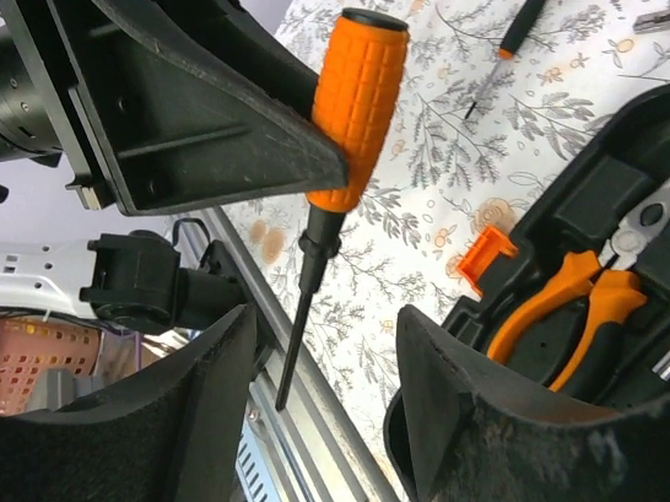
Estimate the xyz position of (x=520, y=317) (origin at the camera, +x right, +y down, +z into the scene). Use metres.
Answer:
(0.098, 0.035, 0.254)

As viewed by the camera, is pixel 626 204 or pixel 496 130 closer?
pixel 626 204

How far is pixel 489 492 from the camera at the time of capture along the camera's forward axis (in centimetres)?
6.4

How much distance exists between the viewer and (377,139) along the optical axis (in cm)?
15.6

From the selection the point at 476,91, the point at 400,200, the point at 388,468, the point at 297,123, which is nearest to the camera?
the point at 297,123

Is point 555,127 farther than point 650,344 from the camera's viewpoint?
Yes

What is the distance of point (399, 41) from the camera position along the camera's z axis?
0.14m

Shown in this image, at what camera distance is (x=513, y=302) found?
0.855ft

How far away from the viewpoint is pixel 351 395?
1.197 ft

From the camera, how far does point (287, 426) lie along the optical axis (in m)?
0.41

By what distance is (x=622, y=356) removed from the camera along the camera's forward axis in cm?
22.1

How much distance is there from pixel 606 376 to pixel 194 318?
36.9 cm

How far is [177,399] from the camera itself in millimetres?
77

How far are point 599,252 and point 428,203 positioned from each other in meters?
0.14

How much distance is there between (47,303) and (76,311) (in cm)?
2.5

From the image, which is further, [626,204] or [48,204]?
[48,204]

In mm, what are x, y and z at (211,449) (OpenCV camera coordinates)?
(-24, 38, 92)

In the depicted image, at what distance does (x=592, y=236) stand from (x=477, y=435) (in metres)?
0.20

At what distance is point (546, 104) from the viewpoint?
1.004 feet

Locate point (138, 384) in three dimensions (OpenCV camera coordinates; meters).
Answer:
(-0.035, 0.023, 0.083)

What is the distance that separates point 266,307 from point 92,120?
332 millimetres

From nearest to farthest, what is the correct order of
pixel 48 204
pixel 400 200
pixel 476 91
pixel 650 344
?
pixel 650 344
pixel 476 91
pixel 400 200
pixel 48 204

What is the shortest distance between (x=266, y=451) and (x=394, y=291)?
191 mm
